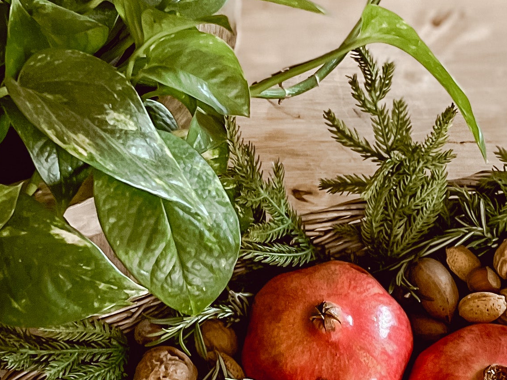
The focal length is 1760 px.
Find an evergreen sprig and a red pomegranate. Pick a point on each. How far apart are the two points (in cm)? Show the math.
Evergreen sprig: pixel (393, 173), depth ≈ 89.3 cm
Red pomegranate: pixel (330, 339), depth ≈ 86.2 cm
Gap in the image plane ≈ 8.8 cm
Depth gap = 89.3 - 86.2 = 3.1 cm
Total distance = √(gap in the image plane² + depth gap²) = √(8.8² + 3.1²) = 9.3 cm
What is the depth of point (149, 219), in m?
0.74
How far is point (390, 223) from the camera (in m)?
0.91
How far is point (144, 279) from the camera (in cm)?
74.1
